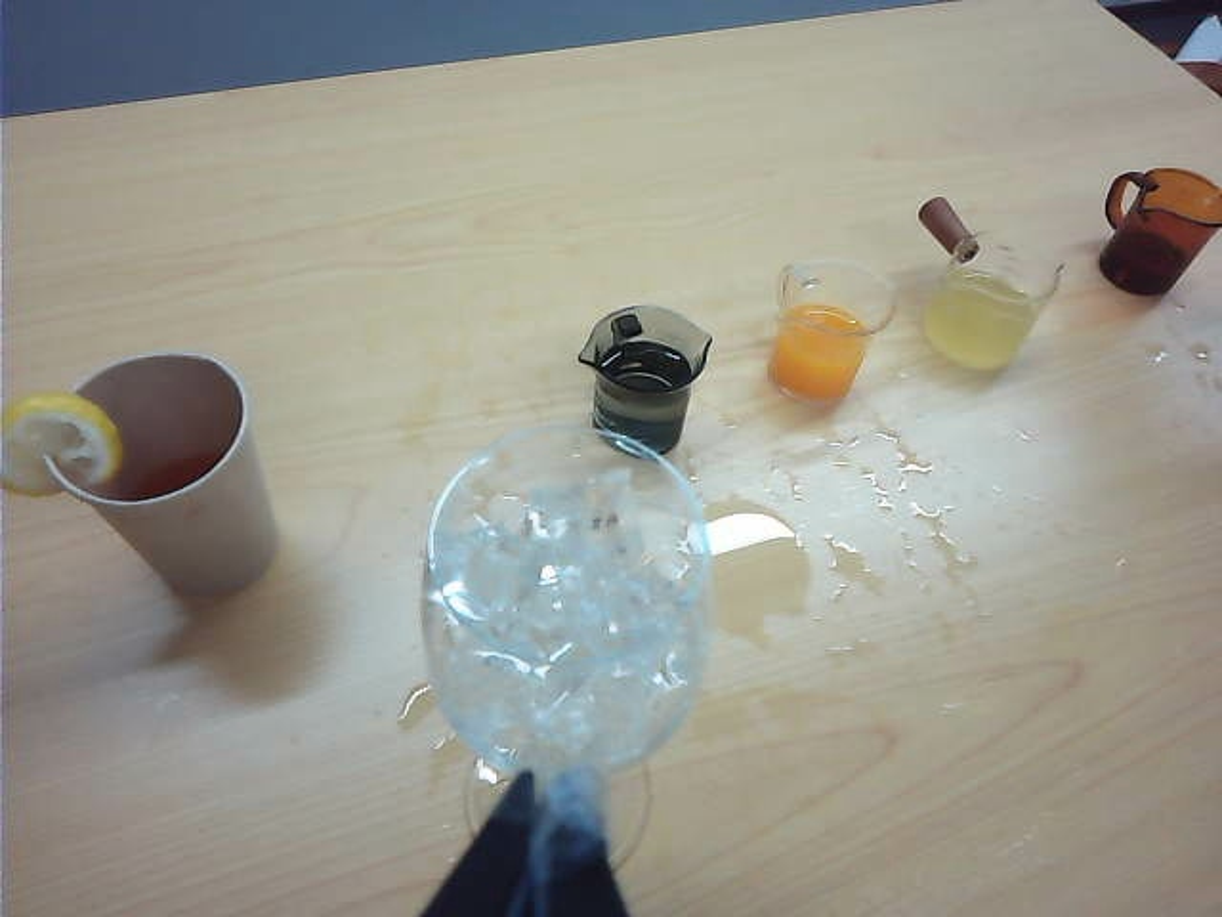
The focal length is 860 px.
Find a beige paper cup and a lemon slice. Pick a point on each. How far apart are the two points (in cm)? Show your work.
Beige paper cup: pixel (184, 501), depth ≈ 32.6 cm
Lemon slice: pixel (65, 428), depth ≈ 32.7 cm
Offset across the image ≈ 5.2 cm
Depth offset = 32.7 - 32.6 = 0.1 cm
Total distance = √(offset across the image² + depth offset²) = √(5.2² + 0.1²) = 5.2 cm
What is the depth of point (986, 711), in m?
0.394
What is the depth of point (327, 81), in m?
0.649
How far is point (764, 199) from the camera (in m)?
0.608
